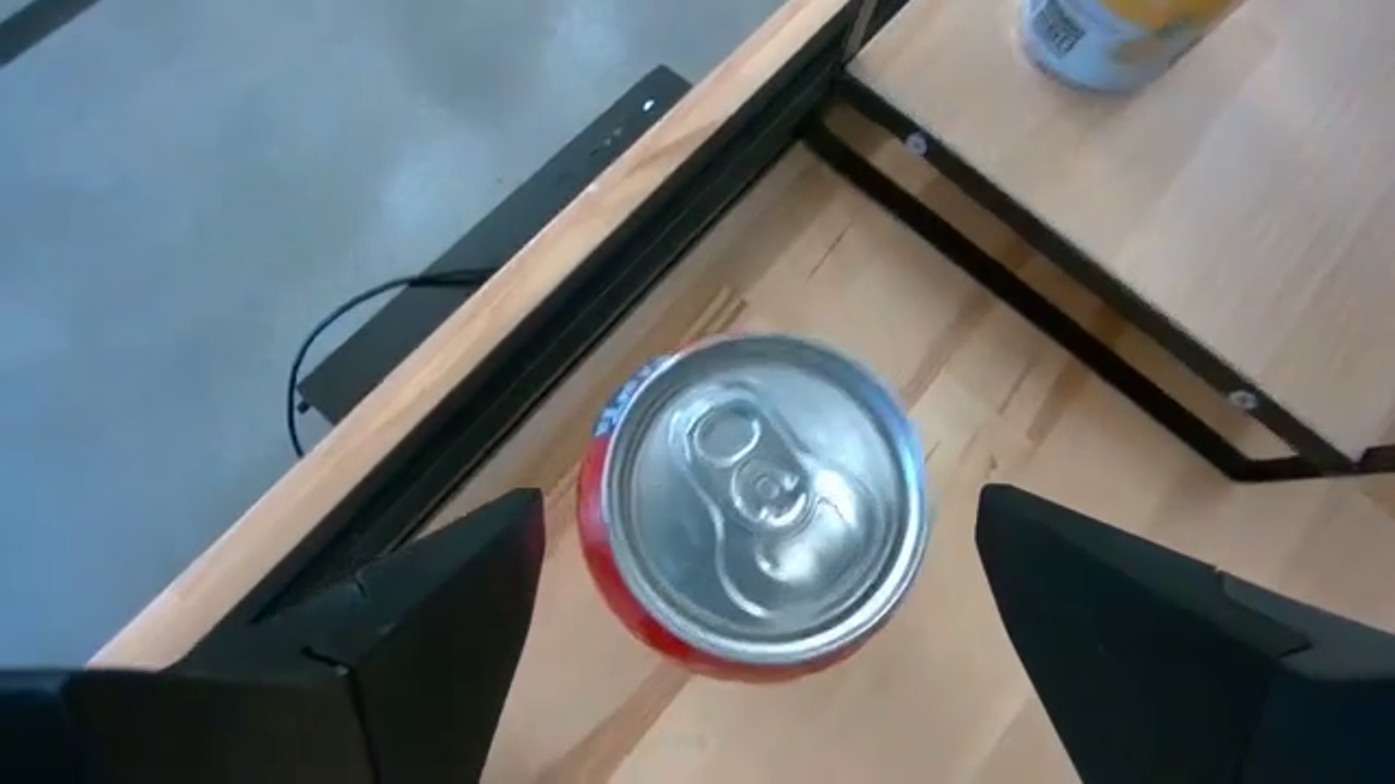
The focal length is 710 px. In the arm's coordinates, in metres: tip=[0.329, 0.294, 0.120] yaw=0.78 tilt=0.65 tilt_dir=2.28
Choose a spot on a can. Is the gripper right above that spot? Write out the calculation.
Can: pixel (757, 499)
Spot straight below the gripper: (764, 524)
Gap right in the image ≈ -0.001 m
Gap up in the image ≈ 0.004 m
Image right, in the arm's axes = (cos(yaw), sin(yaw)) = (cos(0.78), sin(0.78)) = (0.711, 0.703)
Image up, in the arm's axes = (-sin(yaw), cos(yaw)) = (-0.703, 0.711)
Move = gap right * image right + gap up * image up = -0.001 * (0.711, 0.703) + 0.004 * (-0.703, 0.711) = (-0.004, 0.002) m
Goal = tip + move = (0.329, 0.294) + (-0.004, 0.002) = (0.325, 0.296) m
Length of the move = sqrt((-0.004)^2 + 0.002^2) = 0.004 m
Lined up (within 0.02 m)? 0.004 < 0.02, so yes
